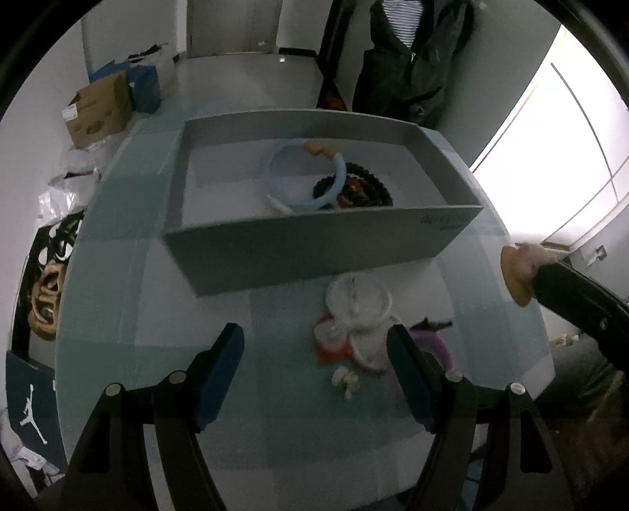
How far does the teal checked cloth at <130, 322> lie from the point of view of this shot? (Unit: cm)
11.3
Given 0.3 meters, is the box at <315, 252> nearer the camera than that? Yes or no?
Yes
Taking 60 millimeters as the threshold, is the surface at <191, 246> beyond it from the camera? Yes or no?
Yes
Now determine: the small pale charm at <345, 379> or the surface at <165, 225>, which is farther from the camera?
small pale charm at <345, 379>
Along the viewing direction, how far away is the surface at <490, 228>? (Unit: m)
0.217
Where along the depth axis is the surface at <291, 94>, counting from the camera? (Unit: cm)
111.9
